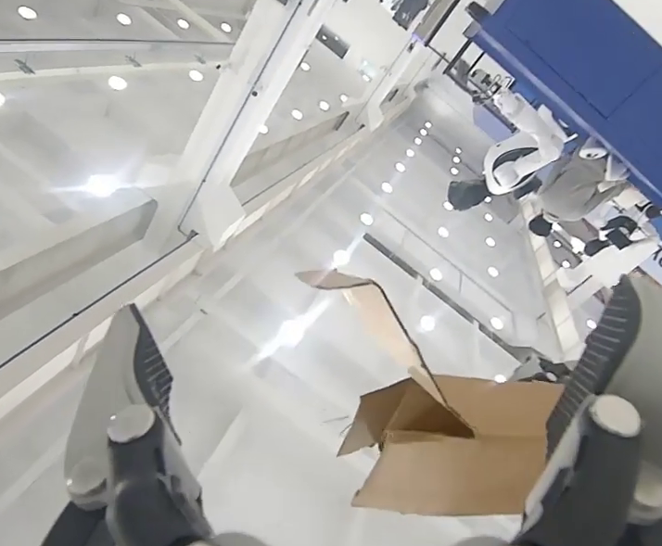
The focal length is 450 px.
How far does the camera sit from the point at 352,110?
About 24.3 feet
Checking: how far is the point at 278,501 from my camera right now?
About 11.5 feet
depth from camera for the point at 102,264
About 14.2 feet
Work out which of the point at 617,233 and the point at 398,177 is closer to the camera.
The point at 617,233
